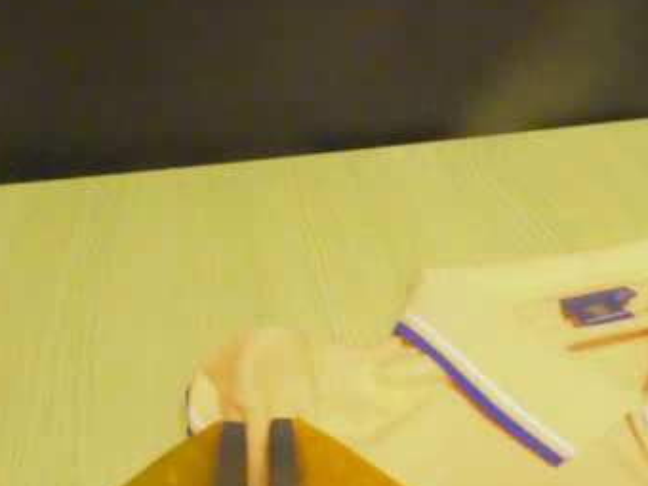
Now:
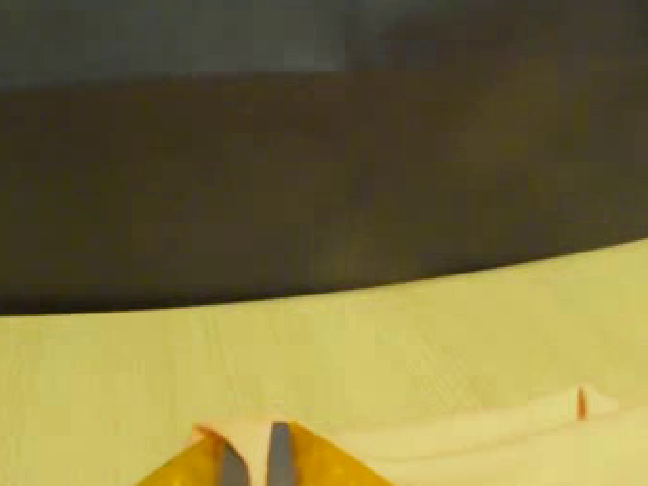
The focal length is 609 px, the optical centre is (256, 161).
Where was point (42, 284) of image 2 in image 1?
[124, 144]
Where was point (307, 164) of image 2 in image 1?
[382, 13]
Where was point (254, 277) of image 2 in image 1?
[334, 130]
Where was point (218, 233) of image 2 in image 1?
[297, 84]
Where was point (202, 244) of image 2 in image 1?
[282, 96]
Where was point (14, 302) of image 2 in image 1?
[96, 165]
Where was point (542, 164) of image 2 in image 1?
[612, 23]
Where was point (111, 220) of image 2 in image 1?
[191, 73]
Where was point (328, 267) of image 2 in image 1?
[407, 121]
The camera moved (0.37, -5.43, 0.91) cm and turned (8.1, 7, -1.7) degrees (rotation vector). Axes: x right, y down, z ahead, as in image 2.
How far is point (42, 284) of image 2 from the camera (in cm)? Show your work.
In image 1: (124, 144)
Lens distortion: too large to triangulate
Depth ~ 39.2 cm
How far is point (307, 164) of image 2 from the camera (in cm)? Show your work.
In image 1: (382, 13)
Lens distortion: too large to triangulate
Depth ~ 38.9 cm
